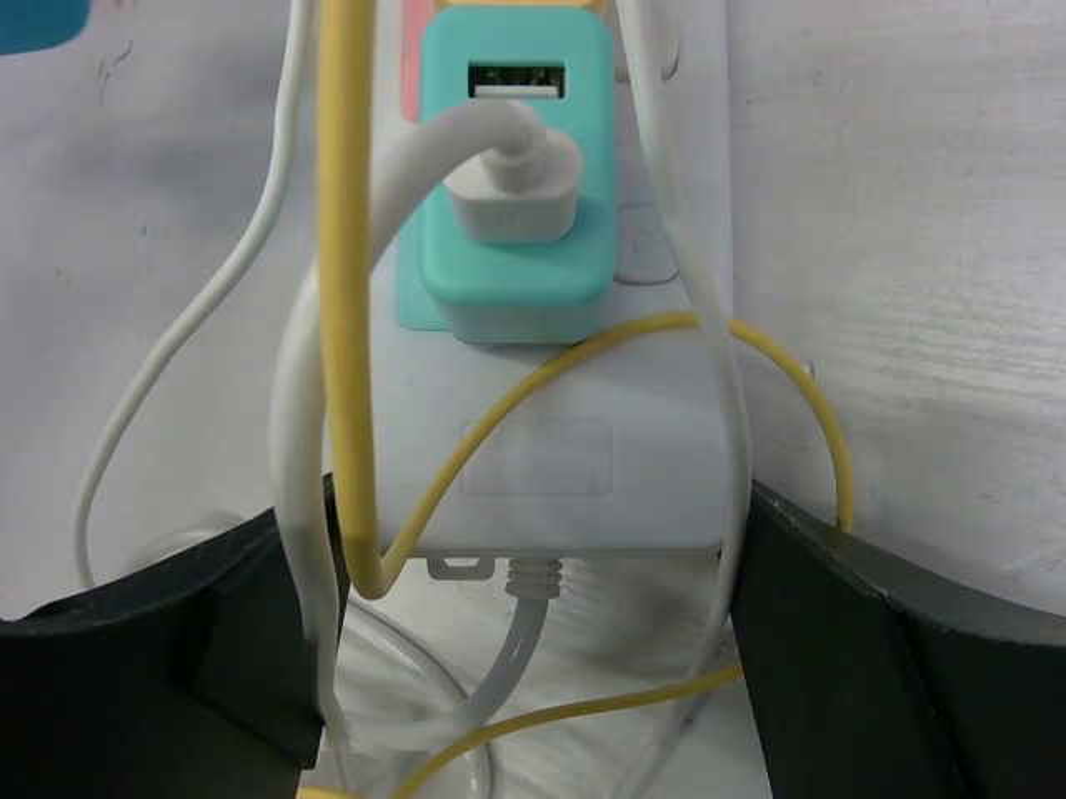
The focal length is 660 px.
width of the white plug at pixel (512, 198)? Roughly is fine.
17 millimetres
